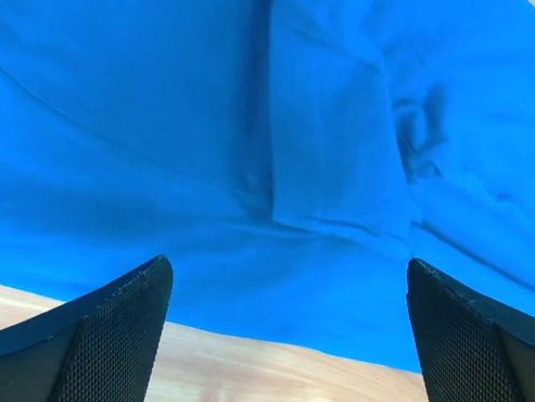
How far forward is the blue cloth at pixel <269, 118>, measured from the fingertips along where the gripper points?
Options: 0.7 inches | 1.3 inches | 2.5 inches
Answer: 2.5 inches
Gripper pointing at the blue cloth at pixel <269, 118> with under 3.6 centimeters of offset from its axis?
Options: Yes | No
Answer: Yes
